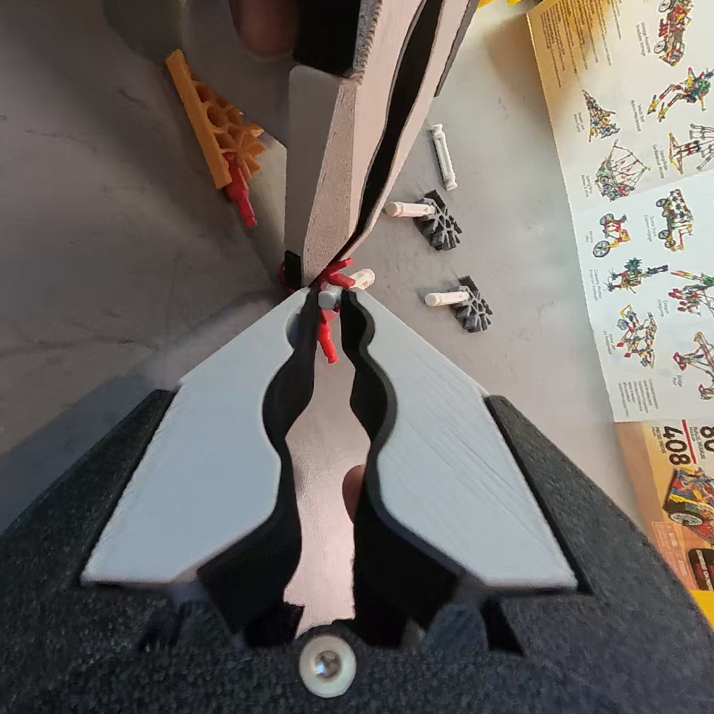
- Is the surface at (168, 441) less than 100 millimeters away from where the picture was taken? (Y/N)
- Y
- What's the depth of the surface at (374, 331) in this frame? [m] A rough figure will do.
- 0.11 meters
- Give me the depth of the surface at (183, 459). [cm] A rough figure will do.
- 8 centimeters
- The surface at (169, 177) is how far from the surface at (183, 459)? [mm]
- 86 millimeters
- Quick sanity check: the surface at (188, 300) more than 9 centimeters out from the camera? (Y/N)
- Y
